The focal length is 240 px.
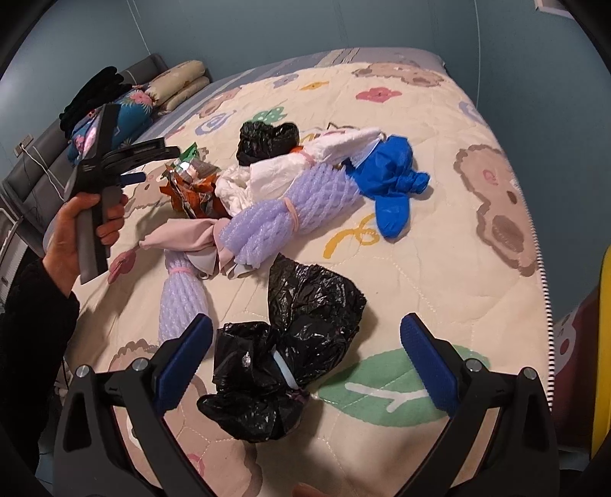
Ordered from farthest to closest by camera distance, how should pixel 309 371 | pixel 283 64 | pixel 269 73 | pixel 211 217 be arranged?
pixel 283 64, pixel 269 73, pixel 211 217, pixel 309 371

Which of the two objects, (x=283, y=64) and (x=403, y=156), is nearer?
(x=403, y=156)

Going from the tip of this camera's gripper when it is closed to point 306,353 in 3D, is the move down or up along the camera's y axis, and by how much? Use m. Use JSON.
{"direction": "down", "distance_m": 0.021}

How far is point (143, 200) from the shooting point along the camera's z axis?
1.244 ft

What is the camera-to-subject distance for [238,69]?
1.439 metres

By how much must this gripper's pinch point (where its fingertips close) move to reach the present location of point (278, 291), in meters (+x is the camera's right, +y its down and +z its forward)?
(-0.020, -0.007, 0.025)

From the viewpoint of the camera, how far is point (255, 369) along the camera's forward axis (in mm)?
112

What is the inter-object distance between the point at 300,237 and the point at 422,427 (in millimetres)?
173

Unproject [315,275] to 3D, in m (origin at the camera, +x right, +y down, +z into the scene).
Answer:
(0.006, 0.018, 0.157)

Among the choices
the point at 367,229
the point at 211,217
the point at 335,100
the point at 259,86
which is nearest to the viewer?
the point at 367,229

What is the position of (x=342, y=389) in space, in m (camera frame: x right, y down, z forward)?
(0.022, 0.086, 0.124)

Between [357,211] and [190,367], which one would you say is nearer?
[190,367]

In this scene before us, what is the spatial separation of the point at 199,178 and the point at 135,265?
0.522 feet

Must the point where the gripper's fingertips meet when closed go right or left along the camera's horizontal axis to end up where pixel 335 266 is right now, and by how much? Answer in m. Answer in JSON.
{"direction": "right", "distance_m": 0.020}

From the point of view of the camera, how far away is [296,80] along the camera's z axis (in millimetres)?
514

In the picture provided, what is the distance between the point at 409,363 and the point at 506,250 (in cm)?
12.1

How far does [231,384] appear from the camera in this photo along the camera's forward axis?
0.342 ft

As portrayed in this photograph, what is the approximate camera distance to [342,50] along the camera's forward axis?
41.76 inches

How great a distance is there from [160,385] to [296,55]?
1852 millimetres

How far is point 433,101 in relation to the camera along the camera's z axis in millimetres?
303

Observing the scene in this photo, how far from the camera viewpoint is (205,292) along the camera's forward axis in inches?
7.89

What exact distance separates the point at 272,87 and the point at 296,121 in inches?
11.26

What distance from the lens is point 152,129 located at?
1.080 metres

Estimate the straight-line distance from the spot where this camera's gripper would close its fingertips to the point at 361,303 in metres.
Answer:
0.032

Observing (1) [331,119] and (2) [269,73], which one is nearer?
(1) [331,119]

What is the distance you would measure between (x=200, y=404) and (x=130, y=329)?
0.168 metres

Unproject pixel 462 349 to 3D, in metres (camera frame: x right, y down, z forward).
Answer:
(0.097, 0.063, 0.113)
